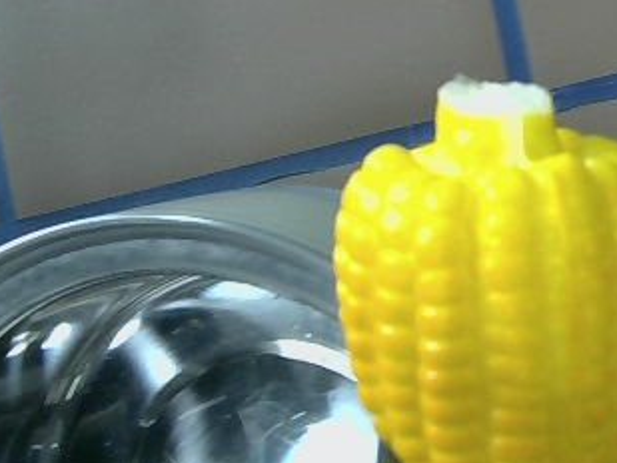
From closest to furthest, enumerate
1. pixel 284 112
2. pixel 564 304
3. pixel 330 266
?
pixel 564 304, pixel 330 266, pixel 284 112

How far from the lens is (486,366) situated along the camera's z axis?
0.12 m

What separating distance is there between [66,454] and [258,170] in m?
0.13

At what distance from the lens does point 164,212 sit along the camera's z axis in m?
0.26

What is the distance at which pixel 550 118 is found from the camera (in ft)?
0.42

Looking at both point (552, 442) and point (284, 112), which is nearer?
point (552, 442)

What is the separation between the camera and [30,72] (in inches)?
16.87

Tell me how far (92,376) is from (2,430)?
0.110 ft

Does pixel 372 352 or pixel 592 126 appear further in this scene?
pixel 592 126

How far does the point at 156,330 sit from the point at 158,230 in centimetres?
8.5

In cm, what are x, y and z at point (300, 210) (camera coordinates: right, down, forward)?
(-0.2, -0.6, 27.1)

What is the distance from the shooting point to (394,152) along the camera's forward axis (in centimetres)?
13.7

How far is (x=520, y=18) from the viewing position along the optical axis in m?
0.35

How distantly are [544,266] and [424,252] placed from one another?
16 millimetres

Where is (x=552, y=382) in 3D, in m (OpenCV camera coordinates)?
(0.033, 0.020, 0.124)

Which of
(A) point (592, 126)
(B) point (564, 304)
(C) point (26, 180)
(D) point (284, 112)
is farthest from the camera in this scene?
(C) point (26, 180)

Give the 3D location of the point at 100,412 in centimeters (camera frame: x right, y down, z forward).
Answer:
(-7.3, 6.4, 35.3)

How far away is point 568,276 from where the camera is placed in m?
0.12

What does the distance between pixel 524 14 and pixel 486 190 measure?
249 millimetres

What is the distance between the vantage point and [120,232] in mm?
267

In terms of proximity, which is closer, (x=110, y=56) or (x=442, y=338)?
(x=442, y=338)

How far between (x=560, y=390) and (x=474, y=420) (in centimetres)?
1.3

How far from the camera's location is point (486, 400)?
0.416 ft
